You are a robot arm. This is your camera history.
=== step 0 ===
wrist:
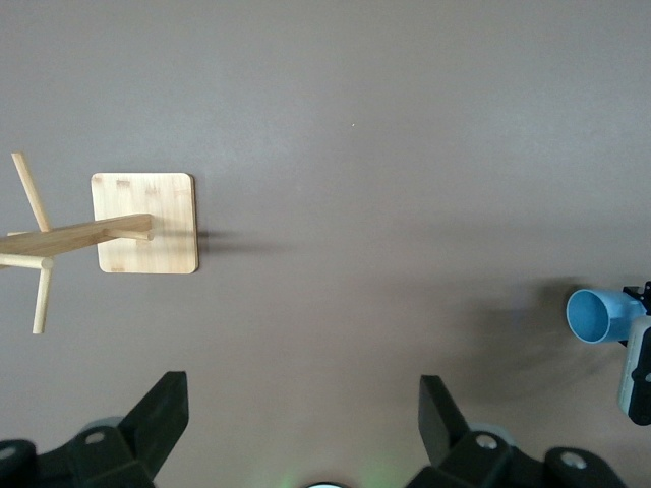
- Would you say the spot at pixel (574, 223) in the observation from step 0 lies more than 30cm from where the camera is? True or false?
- True.
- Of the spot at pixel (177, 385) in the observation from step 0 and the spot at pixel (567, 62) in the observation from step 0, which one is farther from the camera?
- The spot at pixel (567, 62) in the observation from step 0.
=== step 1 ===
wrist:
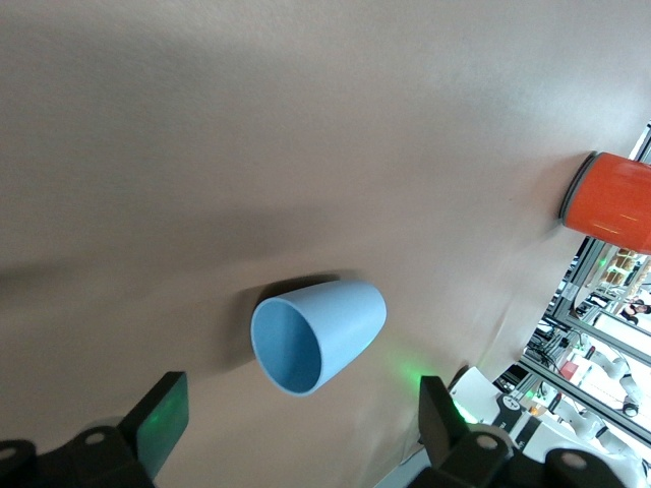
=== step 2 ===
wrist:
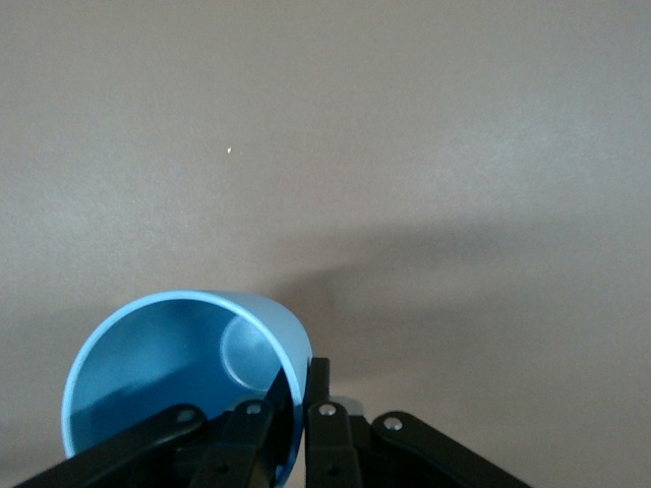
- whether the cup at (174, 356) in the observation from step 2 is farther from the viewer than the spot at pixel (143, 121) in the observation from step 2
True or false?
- False.
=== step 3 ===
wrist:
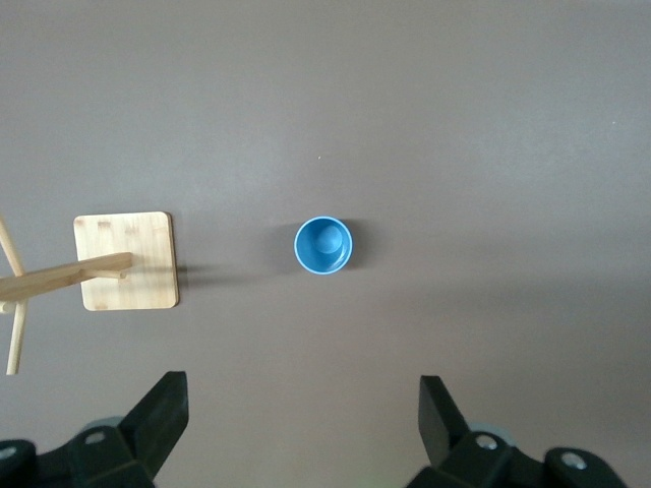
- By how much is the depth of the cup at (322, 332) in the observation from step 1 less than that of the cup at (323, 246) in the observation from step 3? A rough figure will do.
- 35cm.
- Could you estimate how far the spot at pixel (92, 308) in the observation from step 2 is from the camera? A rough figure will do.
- Approx. 26cm.
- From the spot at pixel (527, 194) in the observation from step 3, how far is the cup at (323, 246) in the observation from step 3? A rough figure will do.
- Approx. 33cm.
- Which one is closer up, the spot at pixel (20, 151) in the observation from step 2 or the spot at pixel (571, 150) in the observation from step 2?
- The spot at pixel (20, 151) in the observation from step 2.
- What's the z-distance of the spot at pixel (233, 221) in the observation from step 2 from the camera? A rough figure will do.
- Approx. 26cm.
